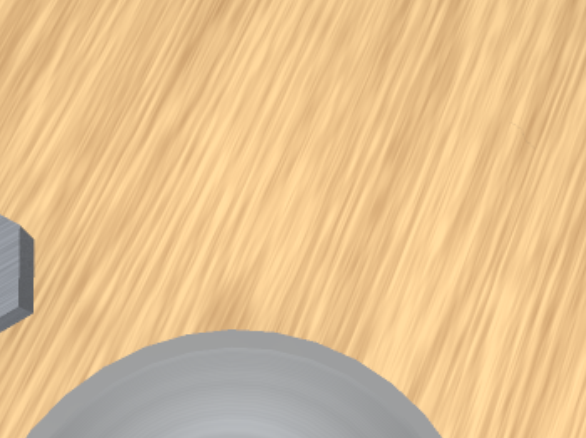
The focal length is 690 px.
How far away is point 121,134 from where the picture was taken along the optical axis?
0.143 m

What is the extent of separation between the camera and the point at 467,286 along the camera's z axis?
148 mm

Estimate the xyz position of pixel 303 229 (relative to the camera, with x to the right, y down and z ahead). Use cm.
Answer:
(0.2, 0.2, 14.5)

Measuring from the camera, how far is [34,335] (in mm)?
131

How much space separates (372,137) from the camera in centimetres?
15.2

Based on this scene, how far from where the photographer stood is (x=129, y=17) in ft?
0.489

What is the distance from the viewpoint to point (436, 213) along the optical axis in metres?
0.151

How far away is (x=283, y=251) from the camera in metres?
0.143

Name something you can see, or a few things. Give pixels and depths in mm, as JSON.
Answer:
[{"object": "bowl", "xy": [191, 423], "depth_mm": 126}]

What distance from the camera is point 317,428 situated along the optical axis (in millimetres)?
128
